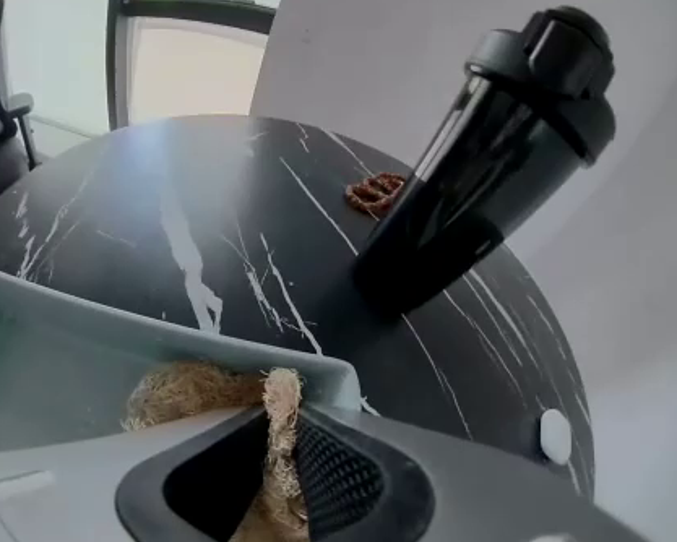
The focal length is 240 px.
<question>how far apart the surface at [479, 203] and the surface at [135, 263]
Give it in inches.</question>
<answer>8.4 in</answer>
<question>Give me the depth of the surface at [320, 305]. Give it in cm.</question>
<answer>17.6 cm</answer>
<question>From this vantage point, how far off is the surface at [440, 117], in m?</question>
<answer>0.615 m</answer>
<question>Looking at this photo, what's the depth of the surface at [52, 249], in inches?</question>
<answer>3.8 in</answer>
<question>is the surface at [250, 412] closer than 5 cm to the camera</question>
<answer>No</answer>
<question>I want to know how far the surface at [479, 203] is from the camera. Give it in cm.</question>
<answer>13.5 cm</answer>
